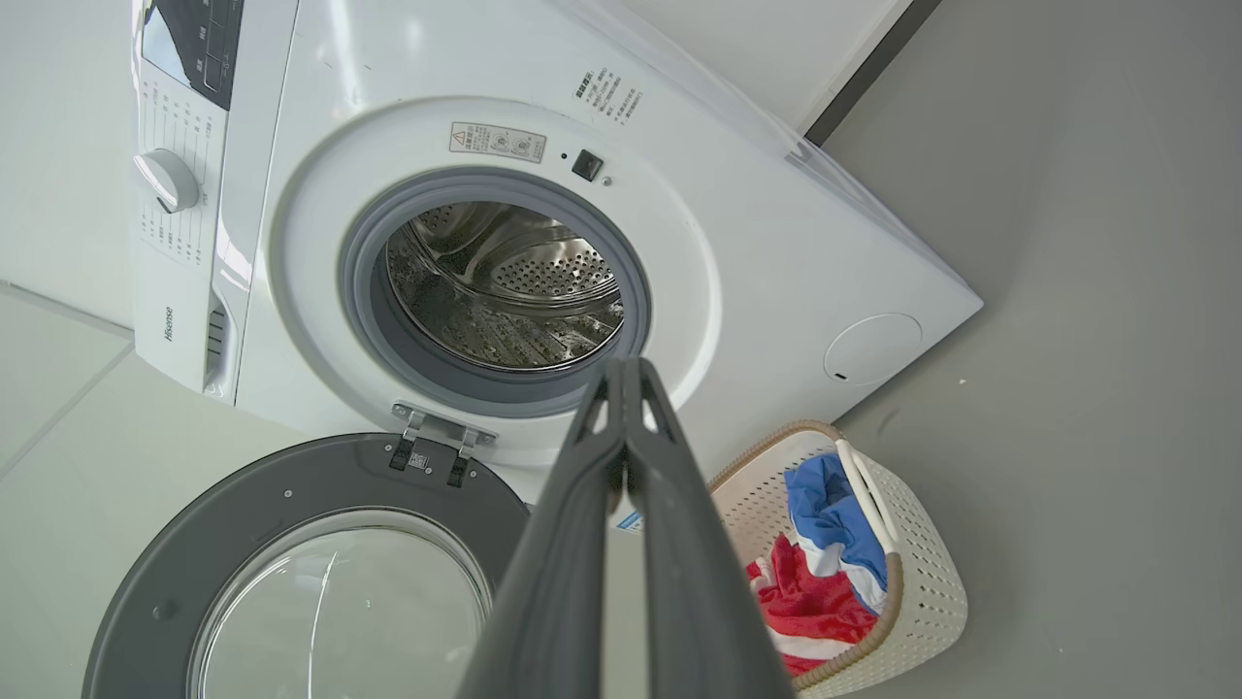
For the grey rubber seal at (476,389), the width is 0.329m.
The white laundry basket at (920,624) lies at a distance from the metal hinge at (429,430) of about 0.577m.
Looking at the metal hinge at (429,430) and the white laundry basket at (920,624), what sits nearer the lens is the white laundry basket.
Along the camera's viewing axis, the grey rubber seal at (476,389) is 0.649m out.
